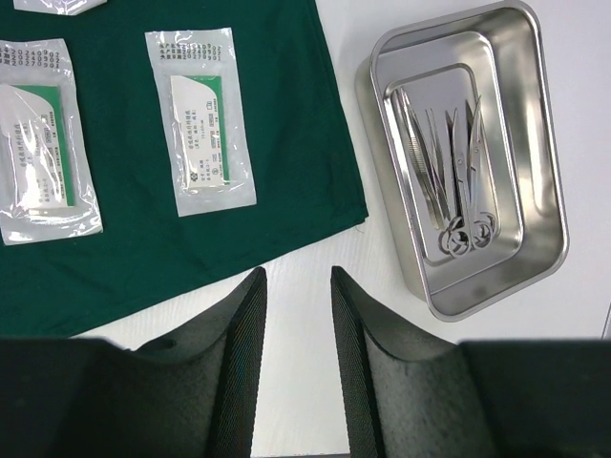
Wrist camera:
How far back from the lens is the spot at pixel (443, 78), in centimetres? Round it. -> 33
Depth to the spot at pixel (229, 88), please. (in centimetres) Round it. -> 27
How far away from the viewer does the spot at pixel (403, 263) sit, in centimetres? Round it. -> 33
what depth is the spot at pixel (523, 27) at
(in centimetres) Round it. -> 30
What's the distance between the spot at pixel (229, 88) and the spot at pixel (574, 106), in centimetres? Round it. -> 35
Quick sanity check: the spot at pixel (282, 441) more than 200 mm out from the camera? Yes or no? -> Yes.
